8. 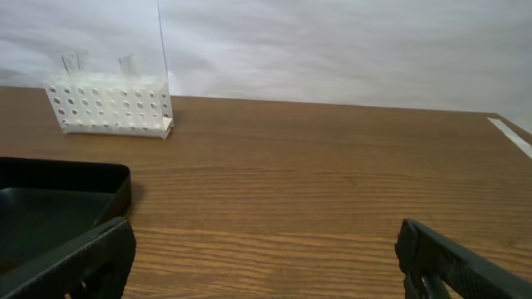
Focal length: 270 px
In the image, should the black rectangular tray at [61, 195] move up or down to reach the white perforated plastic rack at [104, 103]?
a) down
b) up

b

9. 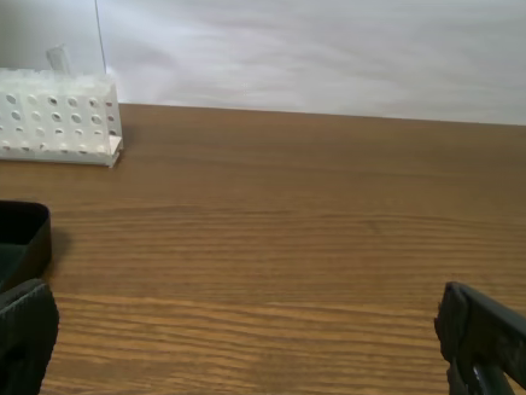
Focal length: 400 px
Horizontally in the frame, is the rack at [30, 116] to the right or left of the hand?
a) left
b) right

a

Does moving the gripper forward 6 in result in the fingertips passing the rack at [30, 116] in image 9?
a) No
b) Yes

a

